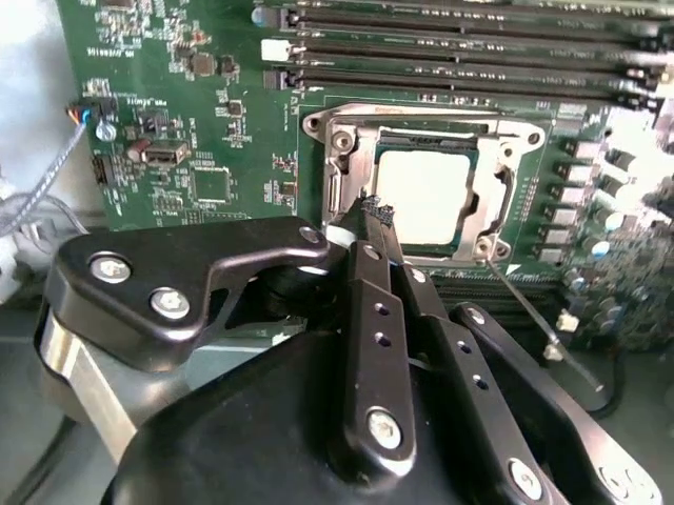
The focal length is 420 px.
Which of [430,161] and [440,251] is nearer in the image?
[430,161]

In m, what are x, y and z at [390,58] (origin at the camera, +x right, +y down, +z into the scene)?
(0.021, -0.074, 0.159)

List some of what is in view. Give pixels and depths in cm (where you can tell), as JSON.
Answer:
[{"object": "thin wire locking lever", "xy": [529, 306]}, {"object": "cpu cover", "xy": [495, 201], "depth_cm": 18.1}]

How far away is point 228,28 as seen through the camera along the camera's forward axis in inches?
6.15

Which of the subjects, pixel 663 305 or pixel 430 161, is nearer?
pixel 430 161

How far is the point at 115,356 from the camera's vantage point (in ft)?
0.226

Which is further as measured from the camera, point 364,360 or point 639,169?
point 639,169

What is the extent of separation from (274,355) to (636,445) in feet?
0.654

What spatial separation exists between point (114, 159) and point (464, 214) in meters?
0.157

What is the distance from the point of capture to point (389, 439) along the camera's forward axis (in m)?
0.063

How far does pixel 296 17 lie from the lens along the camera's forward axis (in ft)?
0.471

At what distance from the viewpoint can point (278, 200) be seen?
19.1 cm

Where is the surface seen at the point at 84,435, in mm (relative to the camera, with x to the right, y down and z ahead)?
(-108, 79, 177)

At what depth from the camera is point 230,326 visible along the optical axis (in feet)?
0.330

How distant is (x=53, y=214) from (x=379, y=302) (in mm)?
195

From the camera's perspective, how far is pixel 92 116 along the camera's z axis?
158 mm

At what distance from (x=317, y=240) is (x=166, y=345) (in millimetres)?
54

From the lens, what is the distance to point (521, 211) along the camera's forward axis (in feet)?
0.639
